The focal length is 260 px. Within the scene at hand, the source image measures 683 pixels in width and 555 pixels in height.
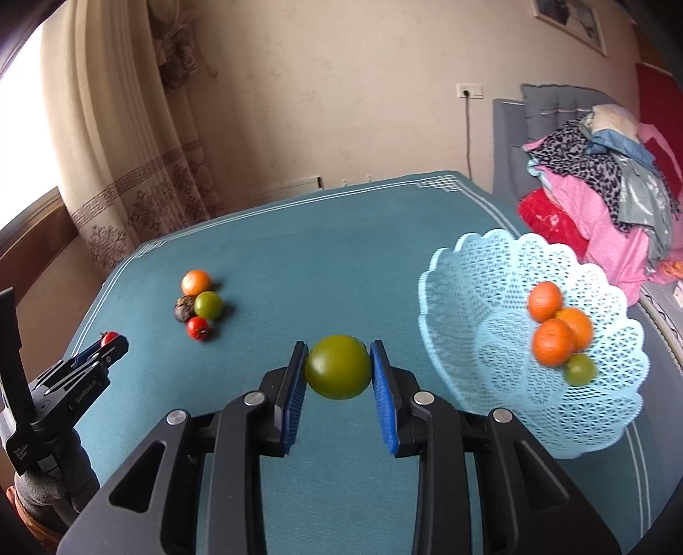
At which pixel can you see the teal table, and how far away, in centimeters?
(299, 256), 34.9 centimeters

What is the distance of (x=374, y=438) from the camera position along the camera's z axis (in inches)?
6.46

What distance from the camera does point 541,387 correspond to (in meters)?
0.15

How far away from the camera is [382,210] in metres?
0.41

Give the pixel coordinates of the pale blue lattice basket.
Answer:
(478, 273)

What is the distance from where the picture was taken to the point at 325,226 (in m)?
0.40

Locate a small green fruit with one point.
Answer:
(579, 369)

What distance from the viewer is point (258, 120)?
1136 mm

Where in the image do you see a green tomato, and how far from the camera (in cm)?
[338,366], 10.1 cm

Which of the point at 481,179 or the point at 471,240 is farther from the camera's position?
the point at 481,179

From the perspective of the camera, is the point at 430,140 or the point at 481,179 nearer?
the point at 430,140

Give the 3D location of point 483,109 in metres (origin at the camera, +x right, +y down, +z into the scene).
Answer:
(0.866, -1.035, 1.141)

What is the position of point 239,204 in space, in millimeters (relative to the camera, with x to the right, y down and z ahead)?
(-592, -461, 1427)

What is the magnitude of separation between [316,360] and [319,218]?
0.35m

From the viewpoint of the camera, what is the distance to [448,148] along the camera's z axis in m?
1.30

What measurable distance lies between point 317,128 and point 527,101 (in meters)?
1.24

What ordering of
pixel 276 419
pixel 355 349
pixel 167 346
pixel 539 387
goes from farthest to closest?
1. pixel 167 346
2. pixel 539 387
3. pixel 355 349
4. pixel 276 419

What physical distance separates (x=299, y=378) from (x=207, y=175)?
1464mm

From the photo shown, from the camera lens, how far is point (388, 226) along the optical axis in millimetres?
366

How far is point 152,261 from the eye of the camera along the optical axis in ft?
1.40

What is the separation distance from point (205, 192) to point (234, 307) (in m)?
1.25
